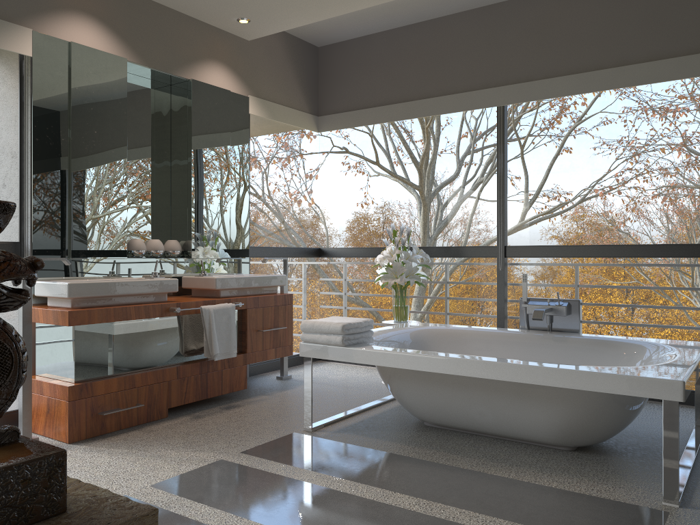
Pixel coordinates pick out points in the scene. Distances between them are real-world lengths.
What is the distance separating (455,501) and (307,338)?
1.30 meters

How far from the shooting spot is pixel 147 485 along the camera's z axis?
8.66ft

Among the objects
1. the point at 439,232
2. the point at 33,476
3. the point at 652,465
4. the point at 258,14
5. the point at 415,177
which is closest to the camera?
the point at 33,476

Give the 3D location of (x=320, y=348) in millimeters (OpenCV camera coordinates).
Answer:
(-163, 516, 3406)

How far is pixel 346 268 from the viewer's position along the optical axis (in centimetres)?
1068

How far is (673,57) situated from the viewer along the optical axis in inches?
161

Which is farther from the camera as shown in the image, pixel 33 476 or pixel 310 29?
pixel 310 29

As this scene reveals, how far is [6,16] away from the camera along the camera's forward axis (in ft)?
11.2

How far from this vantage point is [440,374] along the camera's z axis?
3.22 metres

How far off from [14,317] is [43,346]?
3983 millimetres

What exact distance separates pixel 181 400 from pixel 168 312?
57 centimetres

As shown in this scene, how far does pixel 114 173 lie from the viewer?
3.95 m

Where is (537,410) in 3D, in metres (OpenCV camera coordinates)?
(0.92, 0.76, 2.98)

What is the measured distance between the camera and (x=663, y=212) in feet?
112

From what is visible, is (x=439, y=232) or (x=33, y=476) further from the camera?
(x=439, y=232)

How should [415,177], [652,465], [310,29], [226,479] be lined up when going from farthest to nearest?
[415,177] → [310,29] → [652,465] → [226,479]

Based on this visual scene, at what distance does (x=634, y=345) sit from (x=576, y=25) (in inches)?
94.3

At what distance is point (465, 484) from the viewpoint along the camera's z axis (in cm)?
265

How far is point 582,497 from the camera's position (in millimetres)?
2506

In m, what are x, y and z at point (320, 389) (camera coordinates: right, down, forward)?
(-0.22, 1.00, 4.53)

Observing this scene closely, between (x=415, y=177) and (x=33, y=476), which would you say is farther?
(x=415, y=177)

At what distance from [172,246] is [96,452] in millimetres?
1701

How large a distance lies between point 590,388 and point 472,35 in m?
3.30
